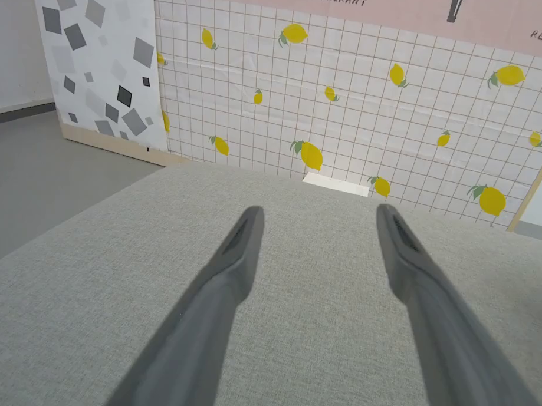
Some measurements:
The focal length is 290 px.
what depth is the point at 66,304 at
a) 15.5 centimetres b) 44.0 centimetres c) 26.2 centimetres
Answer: c) 26.2 centimetres
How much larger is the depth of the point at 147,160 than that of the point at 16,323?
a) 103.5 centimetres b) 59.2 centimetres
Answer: a) 103.5 centimetres
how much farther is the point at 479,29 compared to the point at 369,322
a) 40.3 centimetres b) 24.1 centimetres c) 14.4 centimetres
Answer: a) 40.3 centimetres
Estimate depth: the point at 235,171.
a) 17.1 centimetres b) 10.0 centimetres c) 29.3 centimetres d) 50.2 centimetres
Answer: d) 50.2 centimetres
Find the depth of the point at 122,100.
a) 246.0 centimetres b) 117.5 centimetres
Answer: b) 117.5 centimetres
